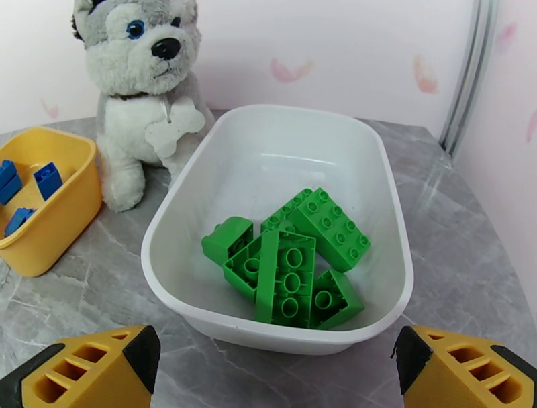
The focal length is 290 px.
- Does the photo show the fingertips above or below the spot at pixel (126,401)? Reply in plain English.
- In the photo, the fingertips are above the spot at pixel (126,401).
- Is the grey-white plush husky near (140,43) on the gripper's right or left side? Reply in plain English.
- Relative to the gripper, the grey-white plush husky near (140,43) is on the left.
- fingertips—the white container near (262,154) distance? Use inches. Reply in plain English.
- Right now, the white container near (262,154) is 10 inches from the gripper tips.
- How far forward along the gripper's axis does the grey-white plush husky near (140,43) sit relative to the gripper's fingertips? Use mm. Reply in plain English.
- The grey-white plush husky near (140,43) lies ahead of the gripper tips, along the gripper axis, by 134 millimeters.
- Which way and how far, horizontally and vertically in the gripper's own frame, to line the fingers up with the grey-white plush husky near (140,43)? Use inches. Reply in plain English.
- The in-plane displacement from the gripper axis to the grey-white plush husky near (140,43) amounts to 4 inches to the left and 5 inches up.
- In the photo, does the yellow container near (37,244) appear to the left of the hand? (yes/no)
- yes
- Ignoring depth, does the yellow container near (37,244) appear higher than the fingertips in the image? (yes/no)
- Yes.
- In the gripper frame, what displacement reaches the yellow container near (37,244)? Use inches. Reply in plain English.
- Using the gripper's own axes, the move from the fingertips to the yellow container near (37,244) is 8 inches to the left, 1 inch down and 3 inches forward.
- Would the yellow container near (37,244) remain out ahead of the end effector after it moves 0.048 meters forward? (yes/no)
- yes
